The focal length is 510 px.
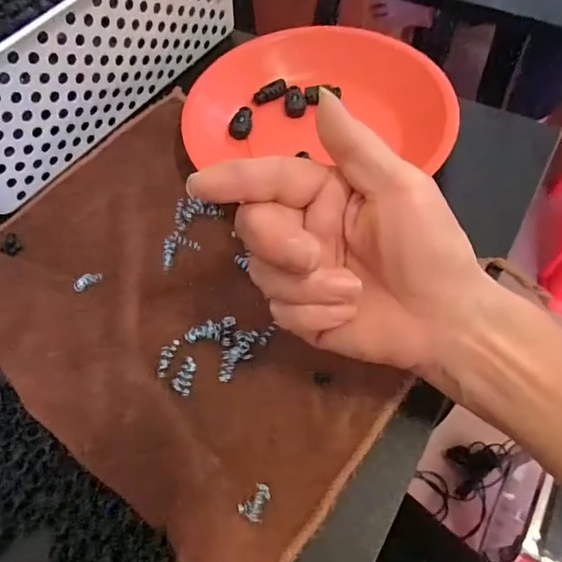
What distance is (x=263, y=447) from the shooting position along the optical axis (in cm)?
27.7

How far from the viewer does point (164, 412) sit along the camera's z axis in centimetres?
28.3

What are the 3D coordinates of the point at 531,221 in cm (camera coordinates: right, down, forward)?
(59.1, -14.0, 120.0)

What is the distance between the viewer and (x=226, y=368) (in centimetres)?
29.8

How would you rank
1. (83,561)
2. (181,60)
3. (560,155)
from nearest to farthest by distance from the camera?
(83,561) < (181,60) < (560,155)

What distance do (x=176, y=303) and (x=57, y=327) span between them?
71 mm

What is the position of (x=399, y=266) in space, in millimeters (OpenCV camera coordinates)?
(51, -6, 218)

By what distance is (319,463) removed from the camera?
27.4 cm

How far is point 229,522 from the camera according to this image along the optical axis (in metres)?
0.25

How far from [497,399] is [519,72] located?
1.294 feet

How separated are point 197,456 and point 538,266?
1.11 m

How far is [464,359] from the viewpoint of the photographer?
23.0 centimetres

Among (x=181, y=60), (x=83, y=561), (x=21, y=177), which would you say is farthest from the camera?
(x=181, y=60)

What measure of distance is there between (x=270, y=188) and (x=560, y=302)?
3.504ft

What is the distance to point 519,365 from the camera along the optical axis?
226 mm

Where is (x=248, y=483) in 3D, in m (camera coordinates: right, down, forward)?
(-0.017, 0.106, 0.267)

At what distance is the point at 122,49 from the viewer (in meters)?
0.36

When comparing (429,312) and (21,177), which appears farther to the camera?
(21,177)

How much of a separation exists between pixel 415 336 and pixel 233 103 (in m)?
0.26

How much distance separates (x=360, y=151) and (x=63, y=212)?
0.840ft

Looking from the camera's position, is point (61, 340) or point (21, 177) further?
point (21, 177)

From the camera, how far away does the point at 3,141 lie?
12.92 inches

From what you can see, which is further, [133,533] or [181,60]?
[181,60]
